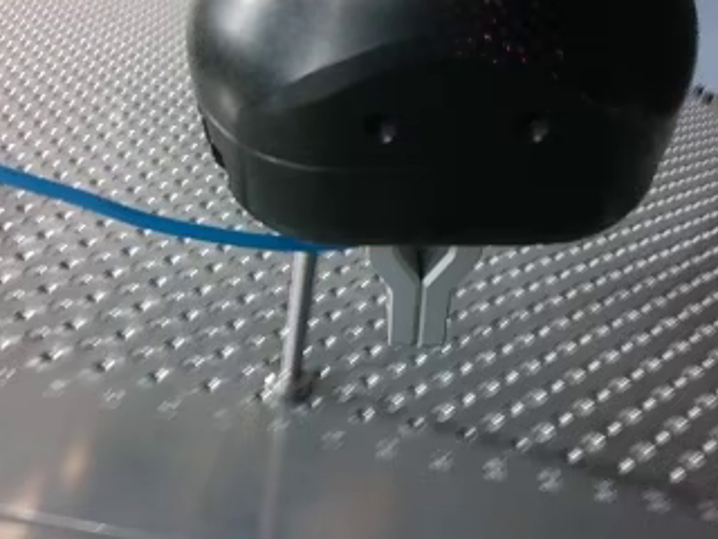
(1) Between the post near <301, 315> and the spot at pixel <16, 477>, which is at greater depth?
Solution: post near <301, 315>
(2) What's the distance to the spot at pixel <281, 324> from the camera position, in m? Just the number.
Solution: 0.298
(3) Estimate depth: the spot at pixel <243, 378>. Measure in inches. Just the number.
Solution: 10.5
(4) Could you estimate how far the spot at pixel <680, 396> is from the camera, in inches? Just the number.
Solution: 11.9
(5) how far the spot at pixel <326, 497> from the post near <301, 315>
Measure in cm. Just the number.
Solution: 6.3
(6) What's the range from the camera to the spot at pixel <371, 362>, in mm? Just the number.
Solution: 286
